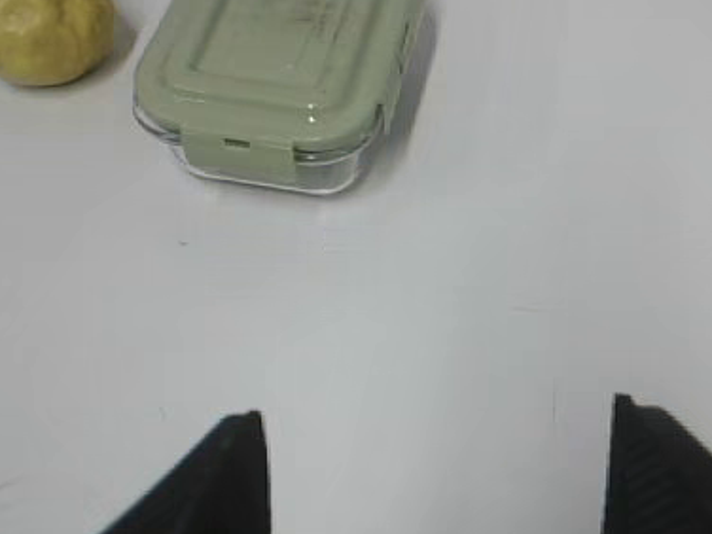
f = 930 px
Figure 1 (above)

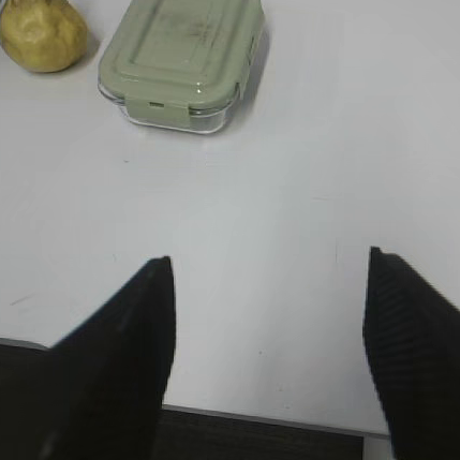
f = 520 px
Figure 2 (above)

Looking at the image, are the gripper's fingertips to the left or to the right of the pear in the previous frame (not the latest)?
Right.

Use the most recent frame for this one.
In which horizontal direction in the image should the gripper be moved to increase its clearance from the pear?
Right.

